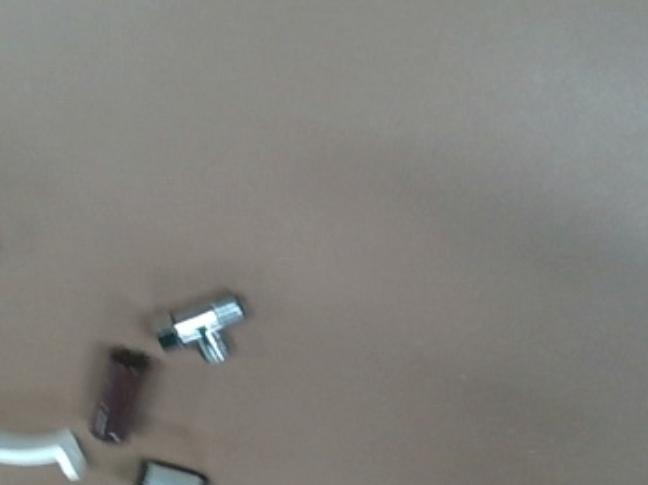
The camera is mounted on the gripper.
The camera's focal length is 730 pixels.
i need the depth for the metal fitting at column 206, row 325
Measure in metres.
Answer:
0.469
Determine the distance from the metal fitting at column 206, row 325 to the surface at column 126, row 68. Measure in metres.
Answer:
0.166
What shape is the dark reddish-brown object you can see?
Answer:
Roughly cylindrical
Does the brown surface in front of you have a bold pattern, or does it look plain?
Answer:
It looks plain, with no bold pattern.
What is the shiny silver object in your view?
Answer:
A metal pipe fitting
Find the real distance, not the image one, between the spot at column 118, row 394 and the surface at column 38, row 127. Measure in metres.
Answer:
0.180
